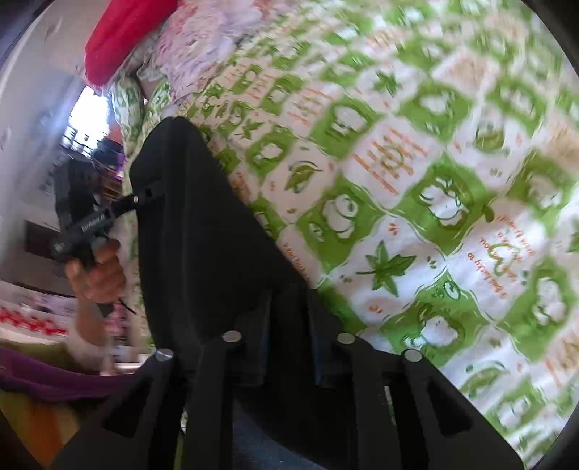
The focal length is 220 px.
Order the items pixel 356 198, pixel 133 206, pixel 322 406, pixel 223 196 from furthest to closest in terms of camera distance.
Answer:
pixel 133 206
pixel 223 196
pixel 356 198
pixel 322 406

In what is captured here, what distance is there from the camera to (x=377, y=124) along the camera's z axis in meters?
0.106

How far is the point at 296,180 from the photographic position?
133 millimetres

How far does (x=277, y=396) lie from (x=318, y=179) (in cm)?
11.5

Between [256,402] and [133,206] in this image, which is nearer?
[256,402]

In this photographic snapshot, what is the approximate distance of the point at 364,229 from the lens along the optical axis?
0.103 metres

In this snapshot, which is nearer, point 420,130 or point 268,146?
point 420,130

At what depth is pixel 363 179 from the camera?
10.7 centimetres

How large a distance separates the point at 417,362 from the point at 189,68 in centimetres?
43.0

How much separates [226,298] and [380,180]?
0.328ft

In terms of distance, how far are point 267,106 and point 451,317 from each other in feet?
0.626

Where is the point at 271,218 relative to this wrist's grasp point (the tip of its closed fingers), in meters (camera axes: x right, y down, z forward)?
(-0.012, -0.050, 0.010)

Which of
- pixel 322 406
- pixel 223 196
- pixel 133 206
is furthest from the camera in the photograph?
pixel 133 206

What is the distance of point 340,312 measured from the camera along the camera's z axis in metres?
0.103

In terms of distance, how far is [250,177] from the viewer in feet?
0.514

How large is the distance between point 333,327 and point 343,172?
79 millimetres

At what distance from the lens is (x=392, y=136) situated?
0.328 feet

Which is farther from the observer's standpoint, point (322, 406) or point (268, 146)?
point (268, 146)

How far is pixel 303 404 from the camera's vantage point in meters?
0.080

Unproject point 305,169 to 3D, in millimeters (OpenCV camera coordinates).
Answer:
(11, -42, 130)

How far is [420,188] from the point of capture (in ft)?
0.291

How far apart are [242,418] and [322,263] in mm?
90

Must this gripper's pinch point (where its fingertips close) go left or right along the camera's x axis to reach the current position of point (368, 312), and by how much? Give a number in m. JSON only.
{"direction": "right", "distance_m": 0.036}

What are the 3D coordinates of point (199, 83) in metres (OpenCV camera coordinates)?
(-0.135, -0.236, 0.257)

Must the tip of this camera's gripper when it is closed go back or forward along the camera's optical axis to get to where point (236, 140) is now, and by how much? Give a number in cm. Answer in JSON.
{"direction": "forward", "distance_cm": 4.6}

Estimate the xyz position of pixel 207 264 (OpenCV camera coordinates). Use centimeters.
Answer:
(-4.7, 1.5, 12.2)

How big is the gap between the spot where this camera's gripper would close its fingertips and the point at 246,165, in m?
0.104
